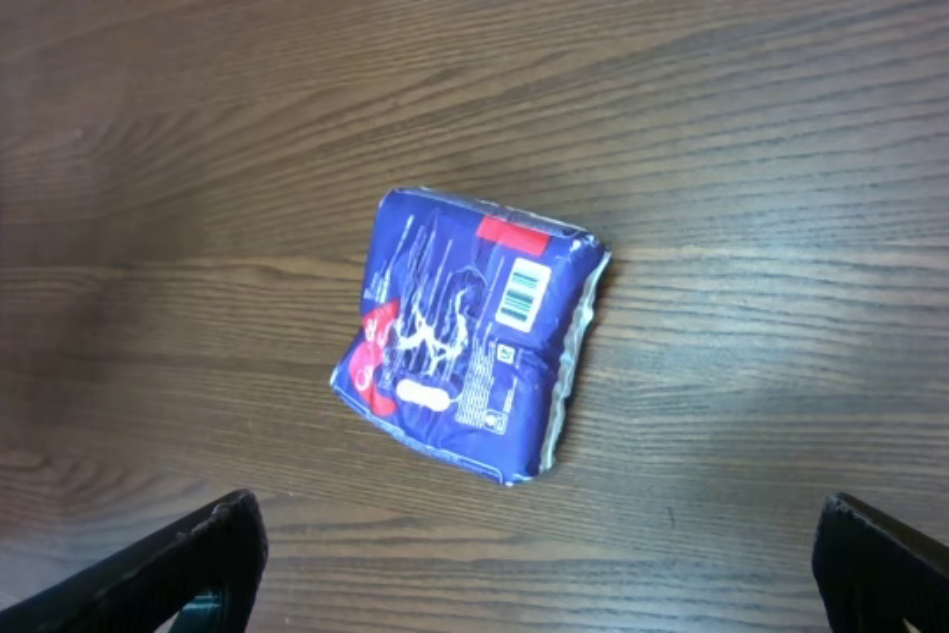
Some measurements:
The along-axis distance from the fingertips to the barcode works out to 19 centimetres.
